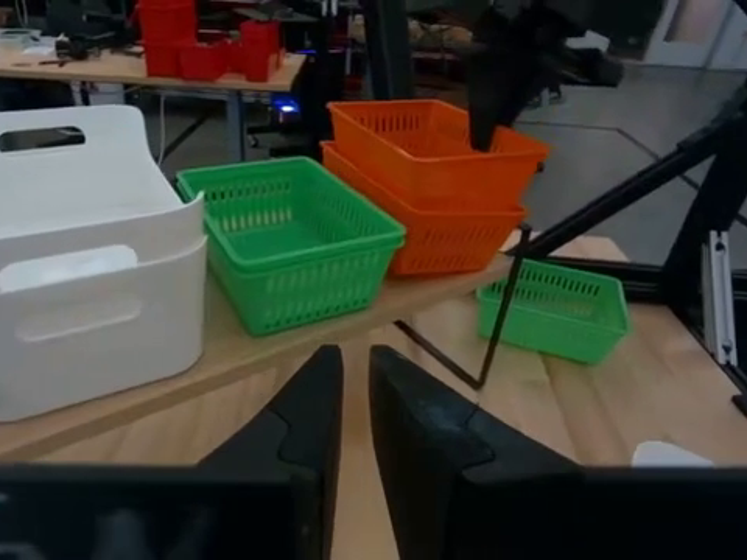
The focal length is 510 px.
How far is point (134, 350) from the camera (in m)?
0.260
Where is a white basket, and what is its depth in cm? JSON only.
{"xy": [44, 347], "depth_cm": 23.4}
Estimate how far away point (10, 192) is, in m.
0.355
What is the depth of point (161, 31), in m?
1.888
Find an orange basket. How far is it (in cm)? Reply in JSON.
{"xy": [425, 178], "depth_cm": 33.0}
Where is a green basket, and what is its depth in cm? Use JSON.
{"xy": [293, 254], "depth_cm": 28.5}
